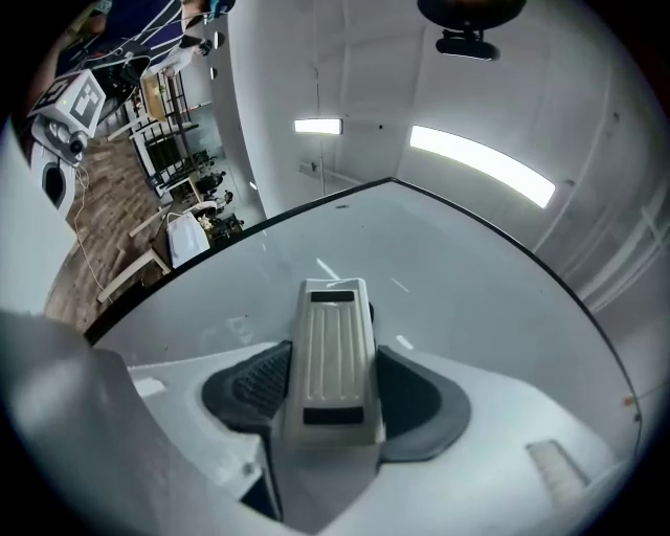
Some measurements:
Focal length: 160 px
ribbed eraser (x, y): 333,355
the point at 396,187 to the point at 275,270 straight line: 33 cm
